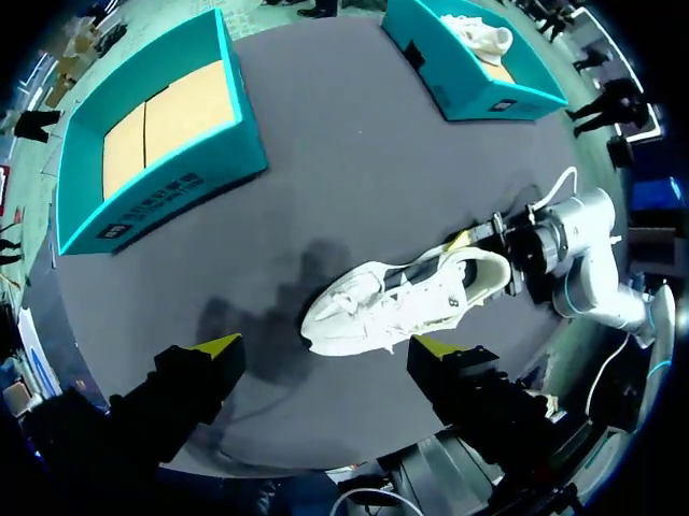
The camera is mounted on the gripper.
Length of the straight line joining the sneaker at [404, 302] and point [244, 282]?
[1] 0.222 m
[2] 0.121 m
1
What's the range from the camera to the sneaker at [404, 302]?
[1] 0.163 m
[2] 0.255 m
2
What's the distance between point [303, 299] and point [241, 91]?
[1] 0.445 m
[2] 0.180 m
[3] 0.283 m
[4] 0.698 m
3
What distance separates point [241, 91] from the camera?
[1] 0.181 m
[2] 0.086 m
1
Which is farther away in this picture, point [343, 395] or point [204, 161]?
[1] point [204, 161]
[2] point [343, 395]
2
